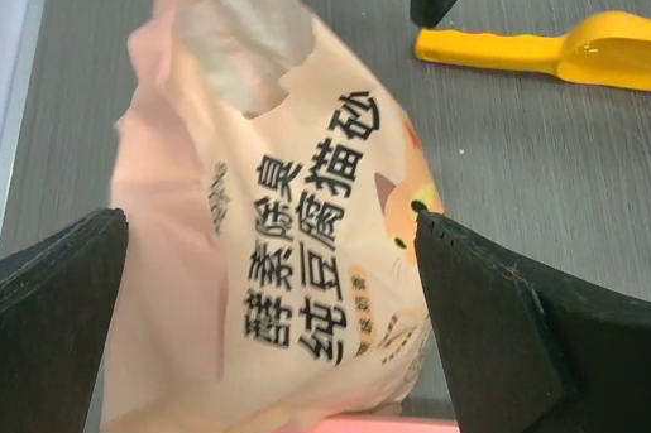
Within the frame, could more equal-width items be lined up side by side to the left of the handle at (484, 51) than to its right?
yes
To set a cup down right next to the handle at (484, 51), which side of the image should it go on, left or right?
right
